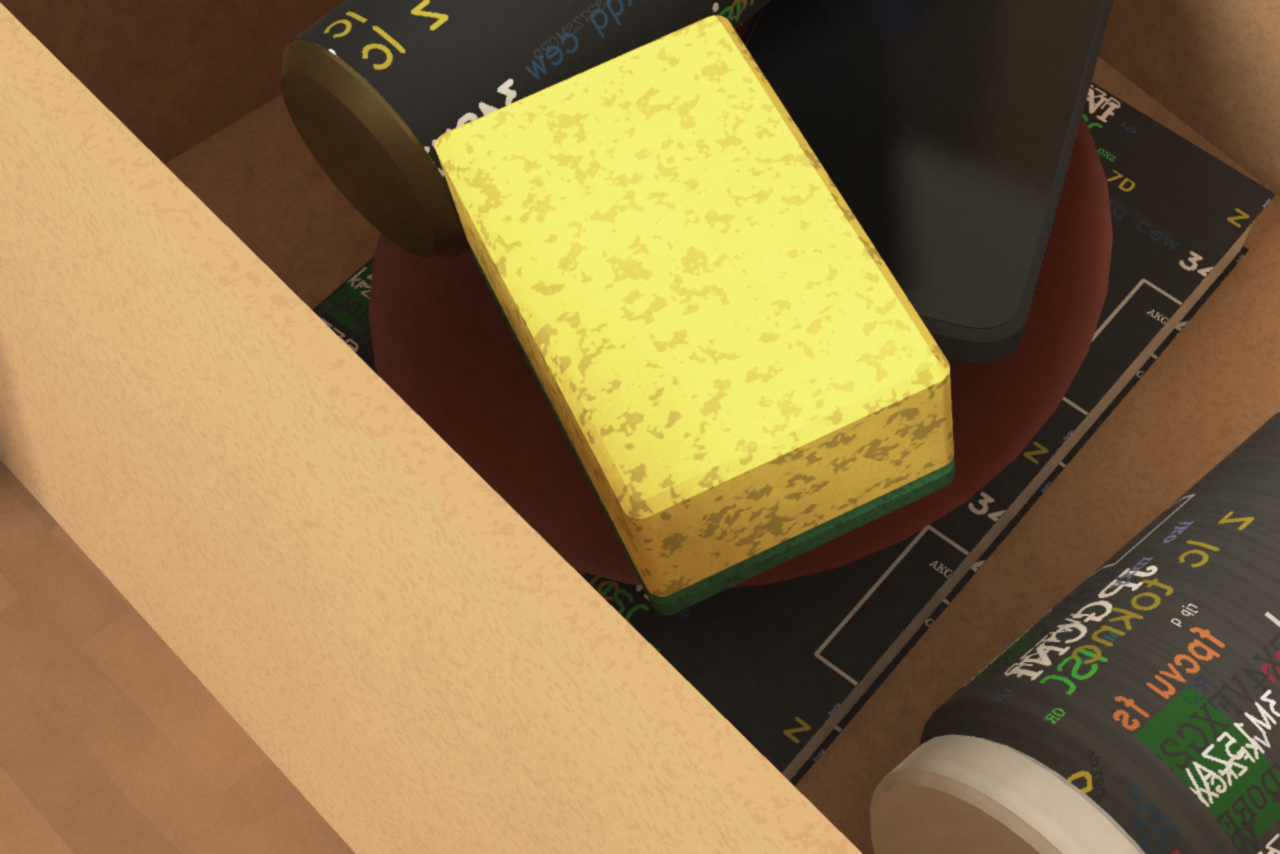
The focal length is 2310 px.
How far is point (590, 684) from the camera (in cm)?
32.5
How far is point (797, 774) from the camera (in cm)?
49.4
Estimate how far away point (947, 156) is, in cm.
46.4
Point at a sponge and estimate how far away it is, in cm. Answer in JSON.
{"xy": [701, 312], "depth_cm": 38.2}
